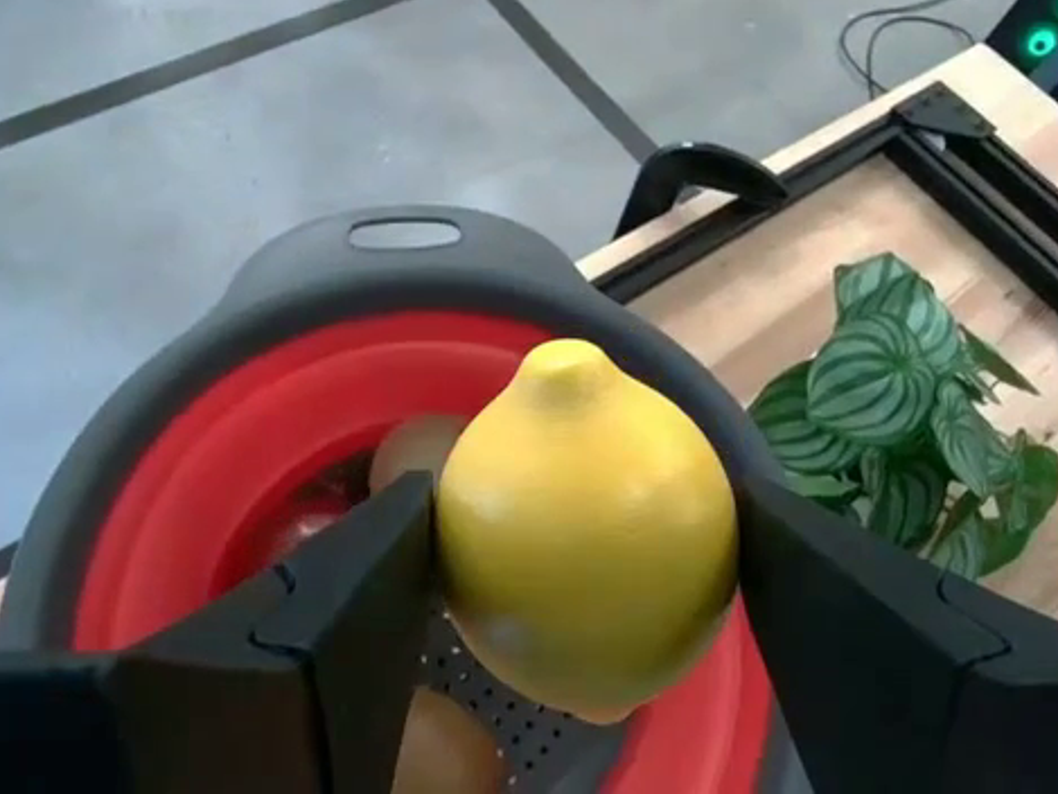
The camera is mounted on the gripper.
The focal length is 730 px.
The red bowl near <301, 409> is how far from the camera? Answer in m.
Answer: 0.227
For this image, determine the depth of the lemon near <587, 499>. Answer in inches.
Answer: 3.4
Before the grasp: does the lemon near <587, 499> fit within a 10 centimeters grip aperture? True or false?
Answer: True.
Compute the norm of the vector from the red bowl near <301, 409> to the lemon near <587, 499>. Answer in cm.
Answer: 16.0
